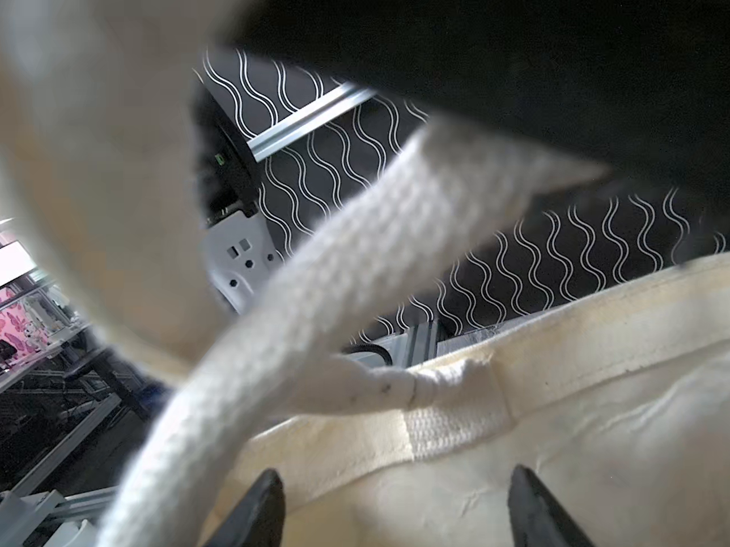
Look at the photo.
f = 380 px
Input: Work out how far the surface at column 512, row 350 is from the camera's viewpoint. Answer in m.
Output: About 0.156 m.
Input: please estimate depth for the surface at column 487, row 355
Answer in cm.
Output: 15.7 cm or so.
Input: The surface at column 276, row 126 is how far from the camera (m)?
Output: Looks like 0.571 m.
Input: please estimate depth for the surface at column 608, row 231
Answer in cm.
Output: Roughly 54.9 cm.
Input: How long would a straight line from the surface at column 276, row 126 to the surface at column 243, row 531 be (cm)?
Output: About 56.4 cm.
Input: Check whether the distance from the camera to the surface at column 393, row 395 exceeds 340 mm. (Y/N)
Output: N.
